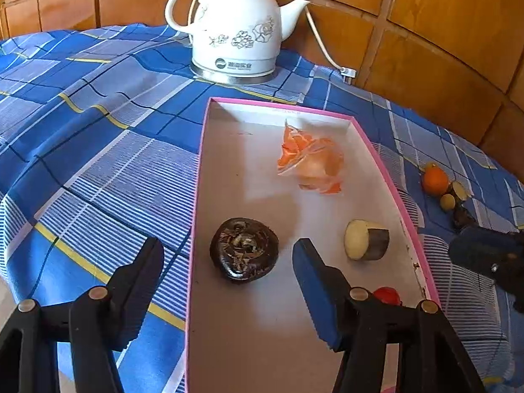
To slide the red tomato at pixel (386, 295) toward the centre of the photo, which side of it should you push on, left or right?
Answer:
right
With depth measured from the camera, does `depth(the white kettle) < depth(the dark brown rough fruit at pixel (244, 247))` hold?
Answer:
no
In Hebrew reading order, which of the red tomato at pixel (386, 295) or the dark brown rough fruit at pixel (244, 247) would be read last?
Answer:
the dark brown rough fruit
